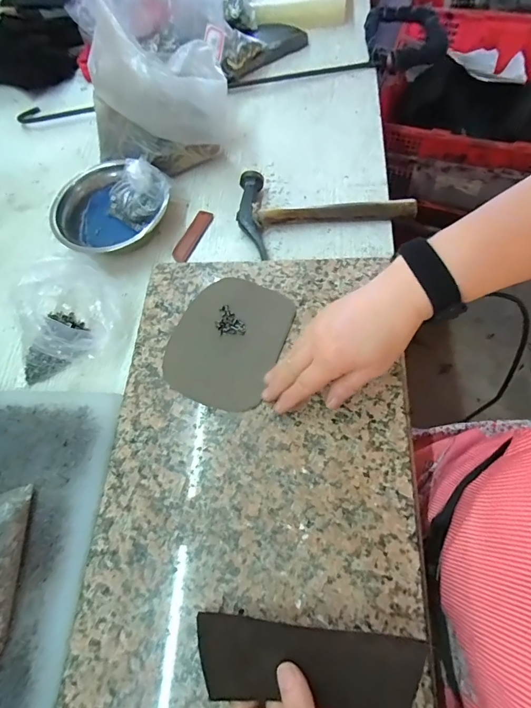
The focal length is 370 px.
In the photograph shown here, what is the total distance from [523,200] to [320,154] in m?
0.371

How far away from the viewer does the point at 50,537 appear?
1.139ft

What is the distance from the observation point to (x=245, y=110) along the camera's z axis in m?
0.630

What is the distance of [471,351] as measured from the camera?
118.7 centimetres

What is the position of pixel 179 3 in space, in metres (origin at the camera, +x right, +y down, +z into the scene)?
(-0.133, -0.545, 0.580)

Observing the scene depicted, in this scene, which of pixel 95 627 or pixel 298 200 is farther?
pixel 298 200

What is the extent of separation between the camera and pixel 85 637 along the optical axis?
1.042 feet

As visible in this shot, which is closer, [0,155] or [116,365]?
[116,365]

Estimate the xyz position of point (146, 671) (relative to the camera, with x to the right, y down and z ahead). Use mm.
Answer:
(-97, 258, 303)

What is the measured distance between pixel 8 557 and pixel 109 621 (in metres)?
0.105

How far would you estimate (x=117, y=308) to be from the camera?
17.87 inches

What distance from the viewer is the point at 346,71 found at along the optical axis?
2.109ft

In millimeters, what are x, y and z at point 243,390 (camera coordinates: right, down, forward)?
(-24, 39, 395)

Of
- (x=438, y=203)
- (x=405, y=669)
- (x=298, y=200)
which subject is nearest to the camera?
(x=405, y=669)

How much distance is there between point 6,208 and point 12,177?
0.224 feet

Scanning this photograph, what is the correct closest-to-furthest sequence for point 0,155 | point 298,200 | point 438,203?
point 298,200 < point 0,155 < point 438,203

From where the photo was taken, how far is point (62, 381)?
45.0cm

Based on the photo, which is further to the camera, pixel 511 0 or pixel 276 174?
pixel 511 0

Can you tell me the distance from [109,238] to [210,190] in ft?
0.538

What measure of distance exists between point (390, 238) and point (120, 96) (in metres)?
0.404

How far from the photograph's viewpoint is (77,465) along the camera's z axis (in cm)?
37.6

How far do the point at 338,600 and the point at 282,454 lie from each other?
12.8 centimetres

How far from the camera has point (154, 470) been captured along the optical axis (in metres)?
0.370
